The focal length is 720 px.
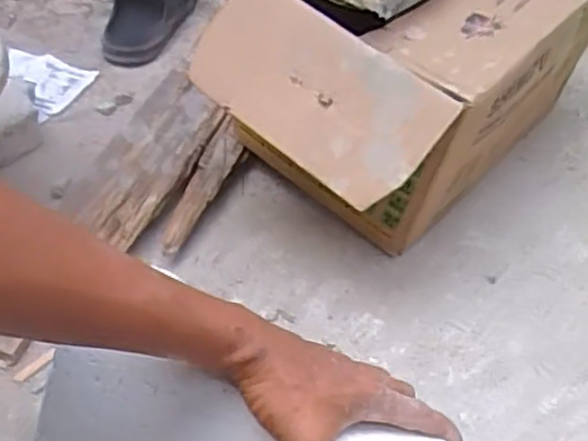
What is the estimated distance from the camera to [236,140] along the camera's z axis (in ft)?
3.016

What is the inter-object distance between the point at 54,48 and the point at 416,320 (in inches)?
28.42

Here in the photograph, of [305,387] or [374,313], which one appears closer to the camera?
[305,387]

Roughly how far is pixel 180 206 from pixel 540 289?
0.430 meters

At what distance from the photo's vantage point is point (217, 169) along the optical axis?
2.915 feet

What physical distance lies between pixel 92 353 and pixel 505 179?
25.70 inches

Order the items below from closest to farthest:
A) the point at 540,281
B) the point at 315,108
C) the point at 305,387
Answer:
the point at 305,387 → the point at 315,108 → the point at 540,281

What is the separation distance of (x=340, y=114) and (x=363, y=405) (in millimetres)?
353

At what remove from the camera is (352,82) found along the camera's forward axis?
0.736m

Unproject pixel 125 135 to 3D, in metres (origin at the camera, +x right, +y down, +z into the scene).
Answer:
(-0.211, -0.102, 0.918)

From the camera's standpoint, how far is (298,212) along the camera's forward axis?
90.0cm

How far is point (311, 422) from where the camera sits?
418 mm

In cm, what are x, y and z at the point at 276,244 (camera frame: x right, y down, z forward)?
(-2.2, 3.2, 86.4)

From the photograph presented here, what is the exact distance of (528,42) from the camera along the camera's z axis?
790mm

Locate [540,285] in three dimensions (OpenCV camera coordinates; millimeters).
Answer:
(289, 79, 848)

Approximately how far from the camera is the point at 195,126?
0.927 meters

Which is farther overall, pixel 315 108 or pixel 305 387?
pixel 315 108

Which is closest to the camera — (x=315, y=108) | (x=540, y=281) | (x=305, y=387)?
(x=305, y=387)

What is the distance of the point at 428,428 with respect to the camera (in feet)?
1.602

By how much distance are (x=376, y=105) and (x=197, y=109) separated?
299 mm

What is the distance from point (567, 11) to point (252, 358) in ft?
2.018

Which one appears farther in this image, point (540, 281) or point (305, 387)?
point (540, 281)

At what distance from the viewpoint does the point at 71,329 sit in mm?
383
